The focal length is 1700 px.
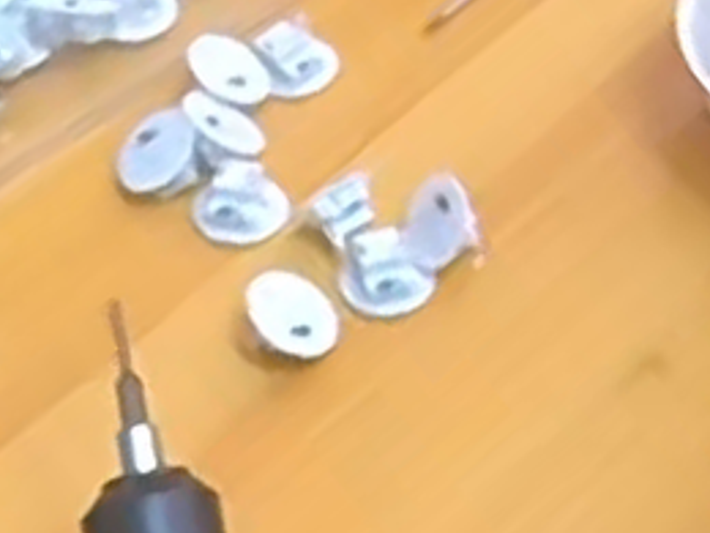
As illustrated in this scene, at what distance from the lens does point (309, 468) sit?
2.091ft

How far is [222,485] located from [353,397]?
0.188 feet

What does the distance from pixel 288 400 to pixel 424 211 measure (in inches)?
3.70

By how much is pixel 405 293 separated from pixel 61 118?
154 mm

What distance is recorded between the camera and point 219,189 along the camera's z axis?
61.1 cm

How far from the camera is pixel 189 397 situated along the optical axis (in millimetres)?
627

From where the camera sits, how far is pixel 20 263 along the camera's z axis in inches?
24.17

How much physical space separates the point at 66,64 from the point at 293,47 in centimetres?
8.6

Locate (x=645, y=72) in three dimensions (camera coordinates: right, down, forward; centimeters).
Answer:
(11.1, -7.4, 64.1)

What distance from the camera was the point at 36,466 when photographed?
0.549 m

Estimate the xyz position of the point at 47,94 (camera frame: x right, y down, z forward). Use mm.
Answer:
(-115, -65, 651)

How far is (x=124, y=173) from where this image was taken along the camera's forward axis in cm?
62.2

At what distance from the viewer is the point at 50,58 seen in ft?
2.154

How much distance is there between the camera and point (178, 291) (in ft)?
2.048

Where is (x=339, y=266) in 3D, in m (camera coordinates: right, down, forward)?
(-0.005, 0.000, 0.597)

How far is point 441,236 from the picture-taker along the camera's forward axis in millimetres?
594

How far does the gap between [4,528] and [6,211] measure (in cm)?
13.6
